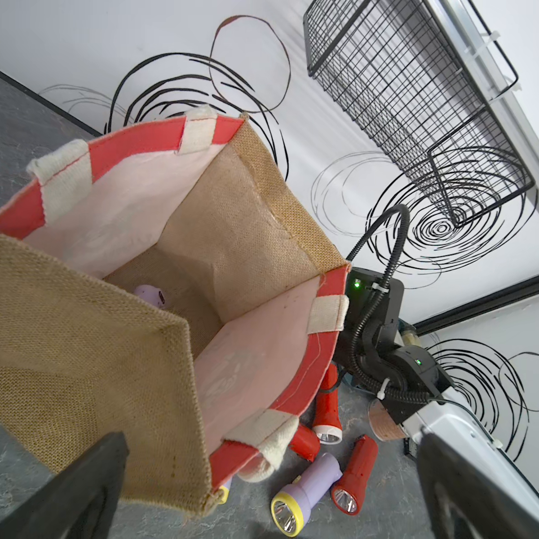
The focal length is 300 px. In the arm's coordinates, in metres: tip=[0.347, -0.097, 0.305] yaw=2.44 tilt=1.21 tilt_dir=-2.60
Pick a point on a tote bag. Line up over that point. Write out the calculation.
Tote bag: at (67, 336)
Where the gripper would land: (71, 483)
Gap right in the image ≈ -0.056 m
Gap up in the image ≈ 0.064 m
Image right, in the arm's axes = (cos(yaw), sin(yaw)) = (cos(2.44), sin(2.44)) = (-0.764, 0.645)
Image up, in the arm's axes = (-sin(yaw), cos(yaw)) = (-0.645, -0.764)
Move = gap right · image right + gap up · image up = -0.056 · (-0.764, 0.645) + 0.064 · (-0.645, -0.764) = (0.002, -0.085) m
New position = tip + move = (0.347, -0.097) + (0.002, -0.085) = (0.349, -0.182) m
Length of the move = √(0.002² + (-0.085)²) = 0.085 m
Lined up already (within 0.02 m)? 0.085 ≥ 0.02, so no
